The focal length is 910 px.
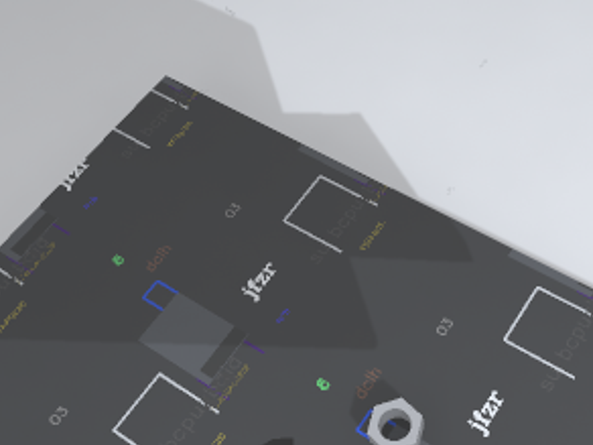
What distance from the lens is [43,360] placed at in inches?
10.58

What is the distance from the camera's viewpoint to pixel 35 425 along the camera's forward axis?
25.8 cm

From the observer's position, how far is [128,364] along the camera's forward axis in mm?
263

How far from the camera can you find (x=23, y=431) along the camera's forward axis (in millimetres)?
258

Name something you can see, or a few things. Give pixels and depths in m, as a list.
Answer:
- book (252,338): 0.259 m
- nut (388,413): 0.235 m

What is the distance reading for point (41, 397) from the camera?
26.3 centimetres

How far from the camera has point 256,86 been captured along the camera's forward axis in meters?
0.325

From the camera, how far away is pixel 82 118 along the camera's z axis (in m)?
0.332
